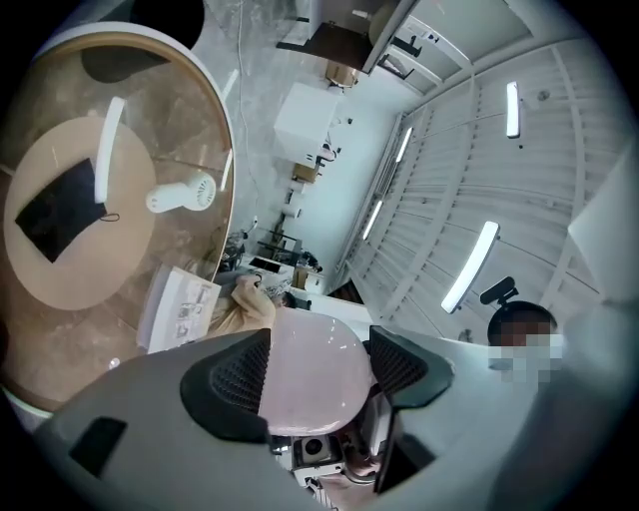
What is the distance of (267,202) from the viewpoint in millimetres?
2532

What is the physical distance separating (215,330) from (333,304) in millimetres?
2636

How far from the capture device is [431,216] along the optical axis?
2521 mm

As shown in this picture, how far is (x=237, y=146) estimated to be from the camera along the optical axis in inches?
37.37

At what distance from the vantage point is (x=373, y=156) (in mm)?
4602

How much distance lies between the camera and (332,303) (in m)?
3.132

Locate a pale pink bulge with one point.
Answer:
(315, 394)

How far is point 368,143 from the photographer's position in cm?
442.5

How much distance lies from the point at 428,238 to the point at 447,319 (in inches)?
53.99

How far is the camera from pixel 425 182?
283.9 centimetres

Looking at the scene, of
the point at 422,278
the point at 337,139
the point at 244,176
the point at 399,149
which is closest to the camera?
the point at 244,176

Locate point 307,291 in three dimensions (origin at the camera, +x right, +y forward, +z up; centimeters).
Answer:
(-27.8, 311.5, -78.3)

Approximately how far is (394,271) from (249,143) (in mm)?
3401

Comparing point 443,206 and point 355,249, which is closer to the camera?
point 443,206

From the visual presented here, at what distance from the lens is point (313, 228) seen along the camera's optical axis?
17.621 feet

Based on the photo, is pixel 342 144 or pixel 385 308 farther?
pixel 342 144

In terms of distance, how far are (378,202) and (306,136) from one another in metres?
3.228

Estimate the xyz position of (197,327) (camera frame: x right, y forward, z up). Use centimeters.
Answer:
(-35.0, 33.3, -20.8)
